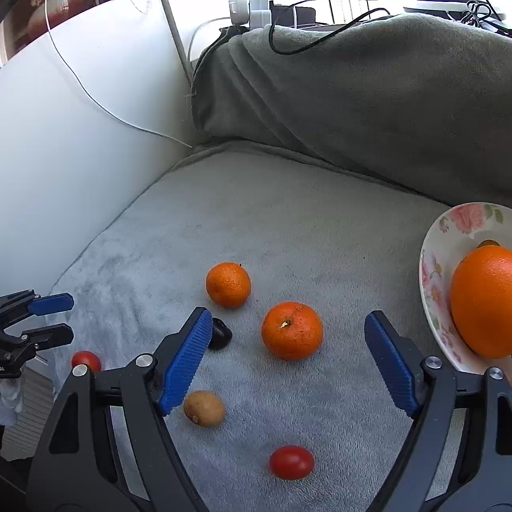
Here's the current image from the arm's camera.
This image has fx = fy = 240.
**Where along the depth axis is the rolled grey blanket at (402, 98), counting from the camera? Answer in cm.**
Roughly 17 centimetres from the viewpoint.

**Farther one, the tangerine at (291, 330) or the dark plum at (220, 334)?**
I think the dark plum.

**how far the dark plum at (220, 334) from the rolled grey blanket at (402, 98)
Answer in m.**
Straight line: 0.25 metres.

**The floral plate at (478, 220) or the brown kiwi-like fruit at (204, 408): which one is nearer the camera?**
The brown kiwi-like fruit is nearer the lens.

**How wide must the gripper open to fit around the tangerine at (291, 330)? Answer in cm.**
It measures about 4 centimetres.

